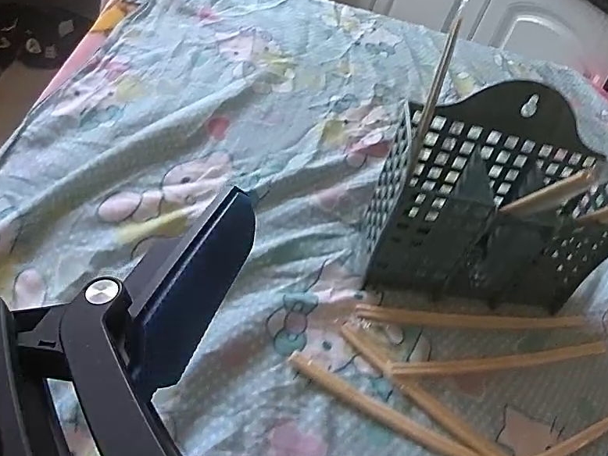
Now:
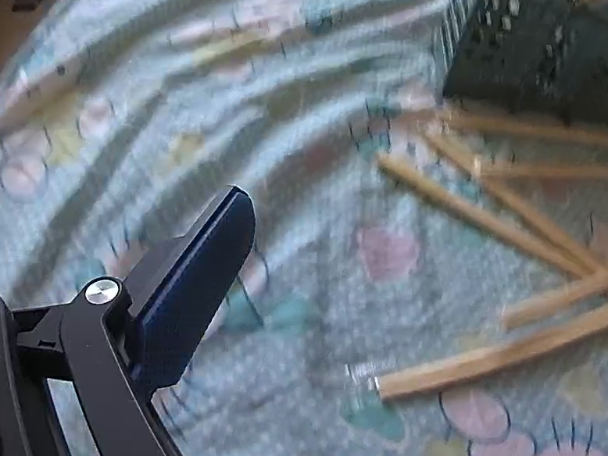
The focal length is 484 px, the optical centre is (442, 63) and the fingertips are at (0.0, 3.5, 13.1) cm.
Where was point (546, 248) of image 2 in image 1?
[454, 446]
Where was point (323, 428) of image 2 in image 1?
out of view
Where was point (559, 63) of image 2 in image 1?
[483, 258]
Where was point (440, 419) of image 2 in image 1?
out of view
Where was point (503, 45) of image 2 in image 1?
[429, 235]
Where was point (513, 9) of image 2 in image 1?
[440, 201]
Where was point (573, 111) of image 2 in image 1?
[500, 297]
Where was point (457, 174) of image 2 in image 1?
[370, 371]
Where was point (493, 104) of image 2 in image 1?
[416, 293]
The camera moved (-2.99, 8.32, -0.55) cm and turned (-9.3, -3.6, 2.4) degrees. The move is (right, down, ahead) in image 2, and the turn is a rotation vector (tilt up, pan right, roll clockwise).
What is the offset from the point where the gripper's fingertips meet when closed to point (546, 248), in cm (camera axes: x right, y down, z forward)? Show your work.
Match in image 1: (454, 446)
Lens distortion: too large to triangulate
Depth: about 26.3 cm
Right of the camera: about 6.1 cm
Down from the camera: about 10.9 cm
Offset = (right, down, depth) - fingertips = (6.1, 10.9, 26.3) - (0.0, 3.5, 13.1) = (6.1, 7.4, 13.2) cm
If I closed now, would that point be between the fingertips? no
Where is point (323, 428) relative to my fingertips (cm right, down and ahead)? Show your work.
Match in image 1: out of view, so can't triangulate
Depth: about 15.0 cm
Right of the camera: about -4.8 cm
Down from the camera: about 14.9 cm
Offset = (right, down, depth) - fingertips = (-4.8, 14.9, 15.0) - (0.0, 3.5, 13.1) = (-4.8, 11.4, 1.9) cm
If I closed now, would that point be between the fingertips? no
